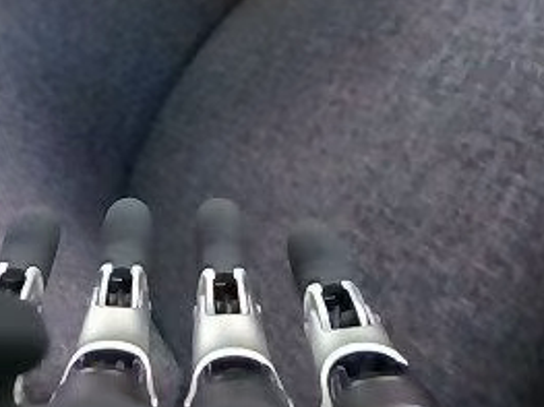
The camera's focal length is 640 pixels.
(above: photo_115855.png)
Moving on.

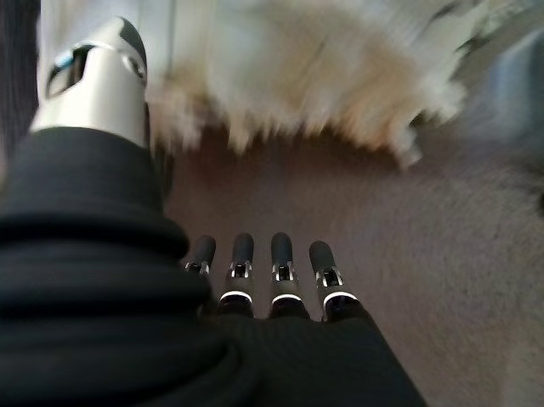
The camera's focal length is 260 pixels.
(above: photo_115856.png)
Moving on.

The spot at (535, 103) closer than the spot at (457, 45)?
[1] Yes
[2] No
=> 2
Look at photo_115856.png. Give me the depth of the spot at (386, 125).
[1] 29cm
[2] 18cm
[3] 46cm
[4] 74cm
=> 1
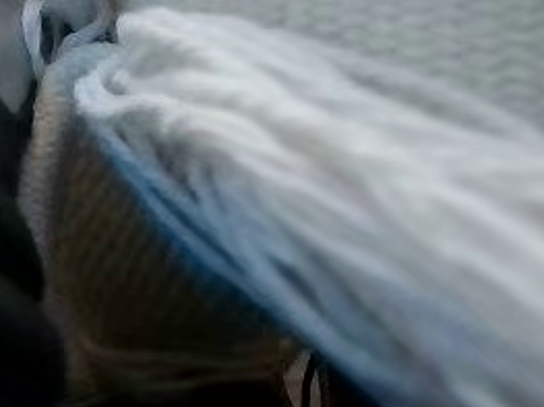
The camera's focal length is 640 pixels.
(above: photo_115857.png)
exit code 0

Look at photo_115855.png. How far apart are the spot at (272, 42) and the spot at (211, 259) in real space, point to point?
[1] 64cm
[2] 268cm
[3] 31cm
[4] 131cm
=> 1
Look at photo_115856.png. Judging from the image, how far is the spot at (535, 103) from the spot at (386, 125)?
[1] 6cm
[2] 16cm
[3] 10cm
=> 2
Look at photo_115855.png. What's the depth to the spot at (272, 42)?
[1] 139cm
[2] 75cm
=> 2
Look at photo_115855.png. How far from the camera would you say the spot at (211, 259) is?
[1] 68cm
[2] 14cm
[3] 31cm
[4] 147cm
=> 2
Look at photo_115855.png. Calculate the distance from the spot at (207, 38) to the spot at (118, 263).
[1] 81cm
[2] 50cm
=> 1
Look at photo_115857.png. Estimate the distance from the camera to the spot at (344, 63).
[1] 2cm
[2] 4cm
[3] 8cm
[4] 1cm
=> 3
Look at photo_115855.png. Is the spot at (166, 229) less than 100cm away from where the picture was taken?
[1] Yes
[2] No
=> 1
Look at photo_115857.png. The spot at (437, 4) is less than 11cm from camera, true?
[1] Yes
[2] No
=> 1
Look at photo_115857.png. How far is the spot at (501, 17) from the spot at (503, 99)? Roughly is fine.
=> 1cm
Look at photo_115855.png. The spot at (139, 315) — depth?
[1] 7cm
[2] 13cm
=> 2
